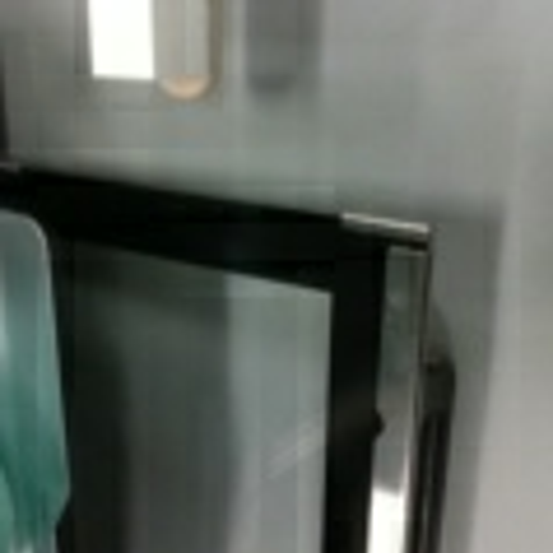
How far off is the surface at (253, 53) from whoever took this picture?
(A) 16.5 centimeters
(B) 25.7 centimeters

B

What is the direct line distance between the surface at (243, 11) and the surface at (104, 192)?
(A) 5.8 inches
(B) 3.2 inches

B

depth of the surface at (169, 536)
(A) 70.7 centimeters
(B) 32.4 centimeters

B

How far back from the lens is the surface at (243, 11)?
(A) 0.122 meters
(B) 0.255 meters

B

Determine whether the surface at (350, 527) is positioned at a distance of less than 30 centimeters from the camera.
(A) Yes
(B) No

A

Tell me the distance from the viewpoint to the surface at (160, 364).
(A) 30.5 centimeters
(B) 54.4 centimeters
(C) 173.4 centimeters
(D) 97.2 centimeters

A

